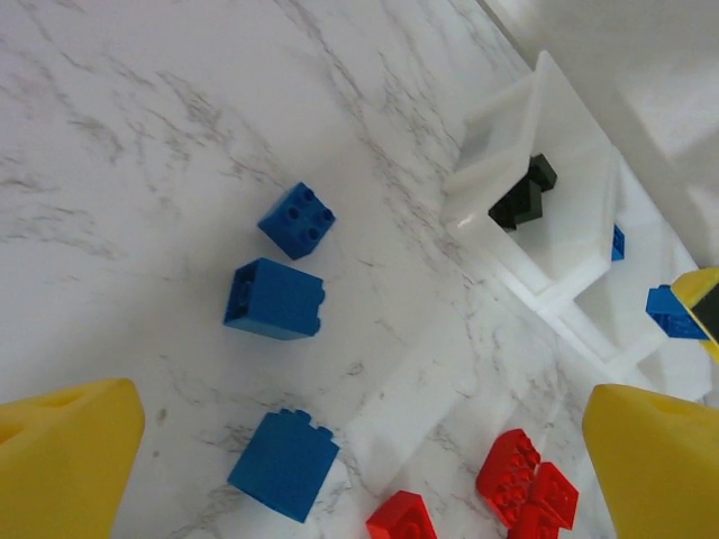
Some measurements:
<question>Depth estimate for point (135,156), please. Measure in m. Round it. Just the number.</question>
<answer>0.22</answer>
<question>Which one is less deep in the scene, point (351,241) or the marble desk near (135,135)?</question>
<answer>marble desk near (135,135)</answer>
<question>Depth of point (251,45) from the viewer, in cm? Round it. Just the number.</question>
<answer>28</answer>
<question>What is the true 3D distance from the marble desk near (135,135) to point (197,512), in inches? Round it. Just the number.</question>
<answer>7</answer>
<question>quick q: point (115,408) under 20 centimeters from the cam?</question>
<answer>yes</answer>
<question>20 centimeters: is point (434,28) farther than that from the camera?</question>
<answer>yes</answer>
